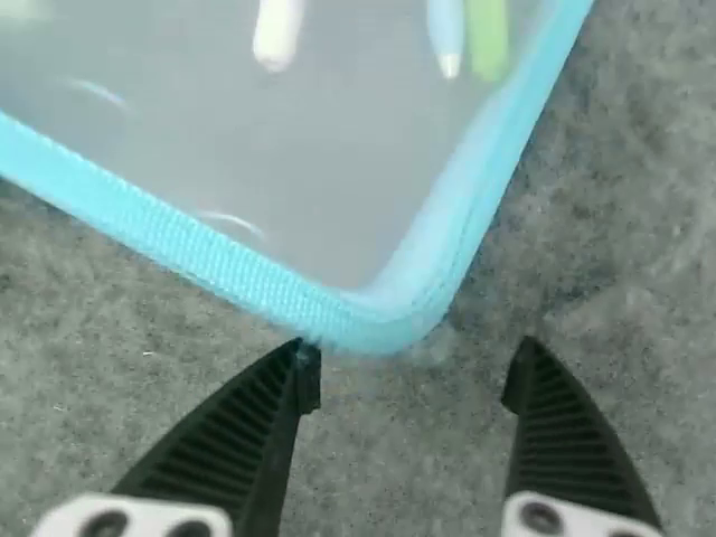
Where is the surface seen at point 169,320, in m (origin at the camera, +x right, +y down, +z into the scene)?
(-0.065, 0.017, 0.165)

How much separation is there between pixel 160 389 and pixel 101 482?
36mm

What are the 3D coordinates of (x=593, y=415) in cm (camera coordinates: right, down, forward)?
(4.5, 2.9, 10.1)

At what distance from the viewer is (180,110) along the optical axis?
0.525 ft

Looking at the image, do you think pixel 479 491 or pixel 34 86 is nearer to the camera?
pixel 34 86

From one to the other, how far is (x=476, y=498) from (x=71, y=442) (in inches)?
5.45

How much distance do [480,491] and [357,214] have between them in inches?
4.27

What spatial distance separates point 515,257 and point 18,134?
147mm

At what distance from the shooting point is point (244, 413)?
0.098 m

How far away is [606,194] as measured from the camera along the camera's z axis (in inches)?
7.08

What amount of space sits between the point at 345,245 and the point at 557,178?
7.8 centimetres

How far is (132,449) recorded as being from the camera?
16.6 cm

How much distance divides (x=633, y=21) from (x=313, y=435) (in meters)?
0.182

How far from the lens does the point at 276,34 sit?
162mm

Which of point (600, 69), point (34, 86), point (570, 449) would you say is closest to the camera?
point (570, 449)

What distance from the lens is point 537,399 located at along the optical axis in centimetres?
10.7

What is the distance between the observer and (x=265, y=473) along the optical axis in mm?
89

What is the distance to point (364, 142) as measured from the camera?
16.8cm

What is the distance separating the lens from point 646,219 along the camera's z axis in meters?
0.182

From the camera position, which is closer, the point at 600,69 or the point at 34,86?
the point at 34,86

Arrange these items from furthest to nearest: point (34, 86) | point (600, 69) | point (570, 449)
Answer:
point (600, 69) → point (34, 86) → point (570, 449)

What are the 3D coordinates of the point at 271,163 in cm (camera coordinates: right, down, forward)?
(-3.2, -3.4, 16.5)

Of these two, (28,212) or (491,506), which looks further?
(491,506)
